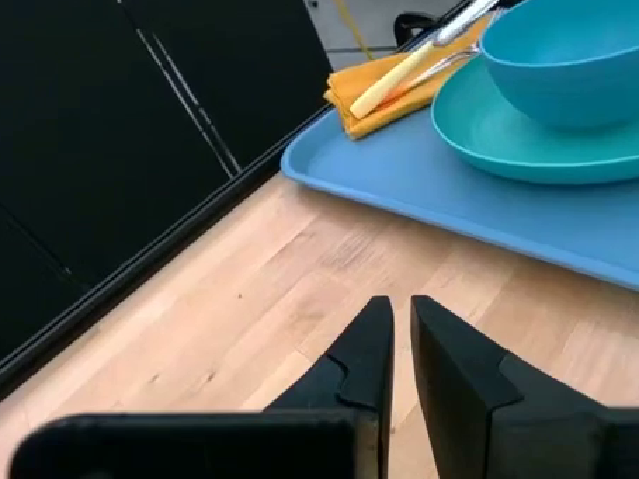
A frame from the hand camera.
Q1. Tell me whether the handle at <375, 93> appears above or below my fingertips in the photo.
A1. Above

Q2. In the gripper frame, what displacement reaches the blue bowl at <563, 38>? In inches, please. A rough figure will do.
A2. 6 in to the right, then 3 in up, then 12 in forward

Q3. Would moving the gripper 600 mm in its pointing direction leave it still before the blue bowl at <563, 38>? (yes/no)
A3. No

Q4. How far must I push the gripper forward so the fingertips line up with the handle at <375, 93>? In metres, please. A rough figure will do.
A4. Roughly 0.42 m

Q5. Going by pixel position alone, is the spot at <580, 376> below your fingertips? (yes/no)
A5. Yes

